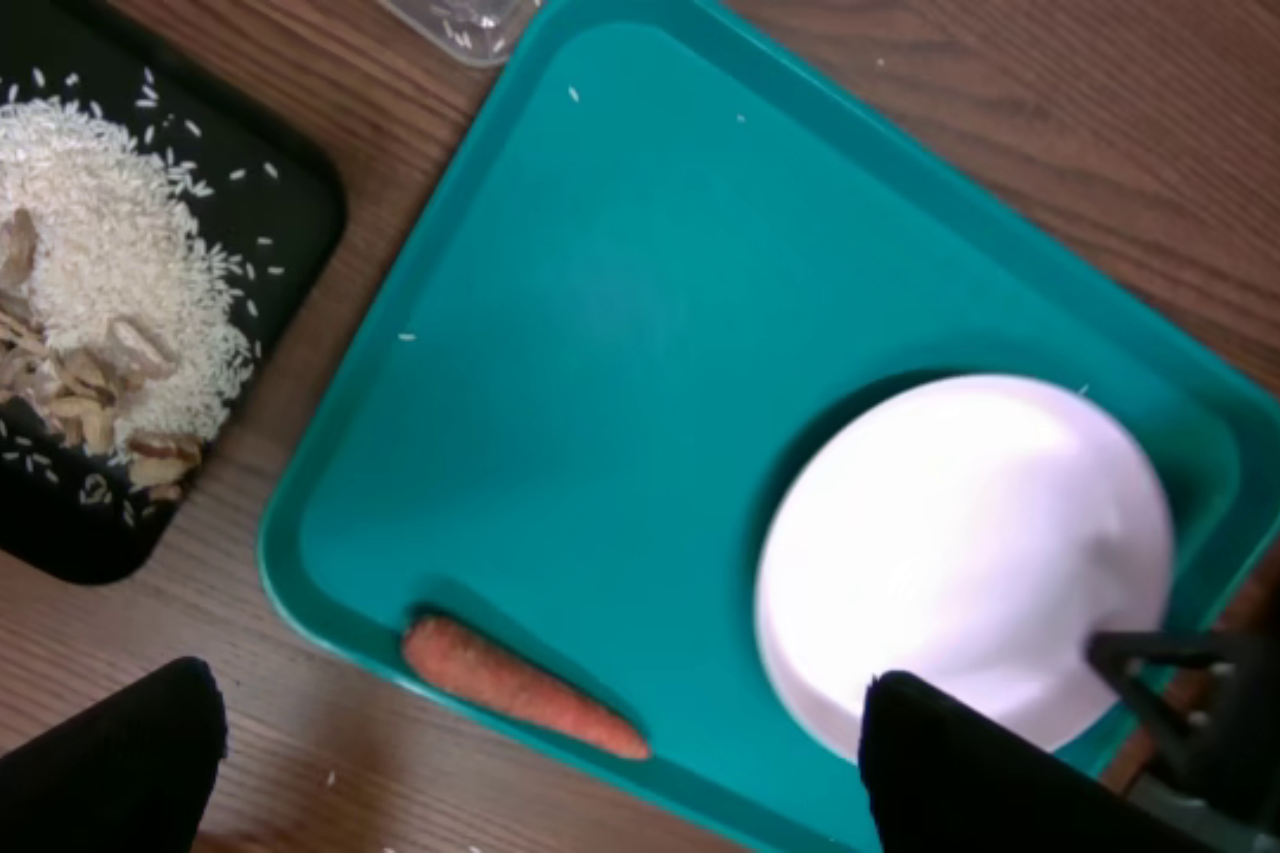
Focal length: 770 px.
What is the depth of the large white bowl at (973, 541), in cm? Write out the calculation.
Real size ~ 19.3 cm
Edges: (759, 575), (1171, 555)
Size in the image = sqrt((1171 - 759)**2 + (575 - 555)**2) = 412 px
Distance from the camera = focal length * real size / size in the image = 770 * 19.3 / 412 = 36.1 cm
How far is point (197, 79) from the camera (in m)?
0.29
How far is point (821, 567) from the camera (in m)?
0.35
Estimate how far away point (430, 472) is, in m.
0.33
